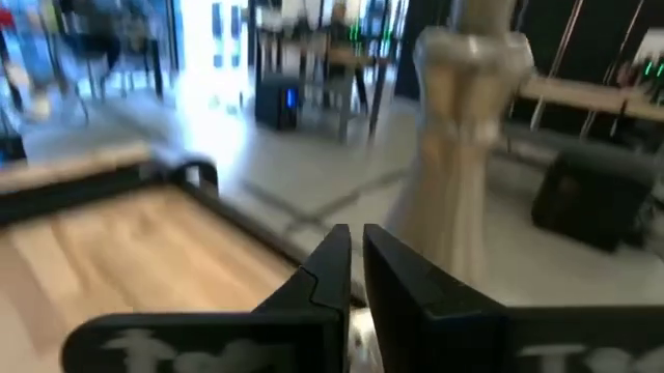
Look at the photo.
**How far does the camera sit from the point at column 172, row 182?
Options: 0.51 m | 0.85 m**
0.51 m

**what depth is the point at column 57, row 232 at
Options: 1.28 m | 0.39 m | 0.70 m | 2.31 m**
0.39 m

**What is the distance between the point at column 605, row 60 and the point at column 571, row 50, measured point to point?
Options: 0.28 m | 0.15 m**
0.28 m

